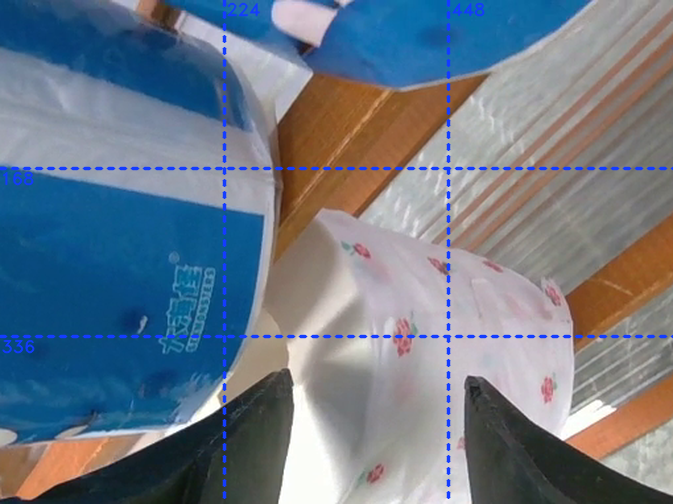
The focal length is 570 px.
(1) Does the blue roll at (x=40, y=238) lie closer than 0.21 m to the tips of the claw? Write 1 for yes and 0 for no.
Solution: 1
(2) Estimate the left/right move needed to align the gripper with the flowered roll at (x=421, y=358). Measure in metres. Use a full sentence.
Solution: To line the gripper up with the flowered roll at (x=421, y=358), it needs to move 0.012 m to the right.
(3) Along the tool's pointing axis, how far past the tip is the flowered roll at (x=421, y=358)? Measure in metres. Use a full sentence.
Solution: To be level with the flowered roll at (x=421, y=358), the gripper must still advance 0.009 m.
